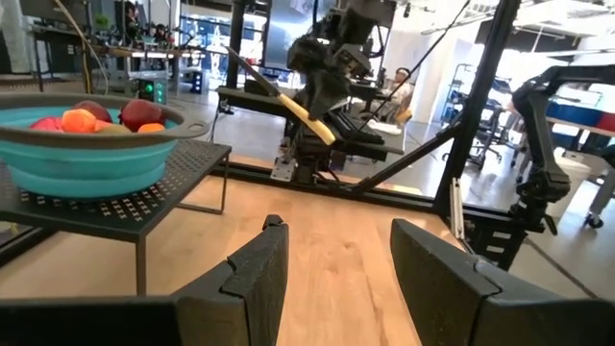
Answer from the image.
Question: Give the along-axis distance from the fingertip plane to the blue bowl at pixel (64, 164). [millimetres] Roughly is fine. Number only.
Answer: 161

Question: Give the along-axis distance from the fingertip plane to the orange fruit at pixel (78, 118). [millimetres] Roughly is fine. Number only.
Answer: 200

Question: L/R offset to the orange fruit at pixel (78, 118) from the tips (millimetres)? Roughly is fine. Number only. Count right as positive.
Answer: -234

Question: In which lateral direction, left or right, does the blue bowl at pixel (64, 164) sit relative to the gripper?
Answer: left

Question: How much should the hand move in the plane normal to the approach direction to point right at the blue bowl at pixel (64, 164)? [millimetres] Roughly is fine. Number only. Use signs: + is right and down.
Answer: [-227, 28]

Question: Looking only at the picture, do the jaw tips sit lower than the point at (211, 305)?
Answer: no

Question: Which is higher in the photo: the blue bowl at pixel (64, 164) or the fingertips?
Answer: the blue bowl at pixel (64, 164)

